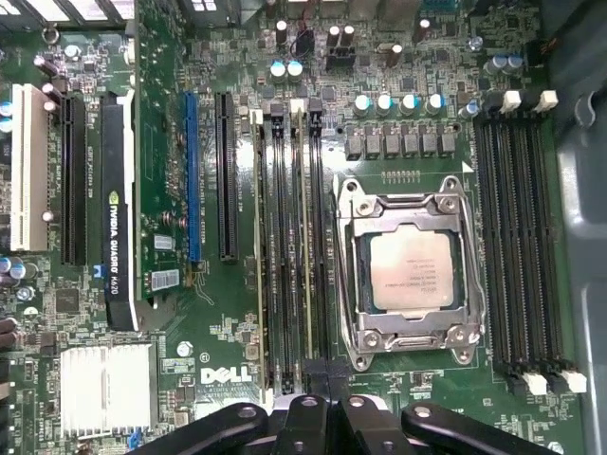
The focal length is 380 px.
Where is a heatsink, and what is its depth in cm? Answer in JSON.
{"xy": [108, 383], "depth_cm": 18.5}
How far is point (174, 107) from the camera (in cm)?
17.5
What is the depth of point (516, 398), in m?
0.201
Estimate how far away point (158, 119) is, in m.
0.154
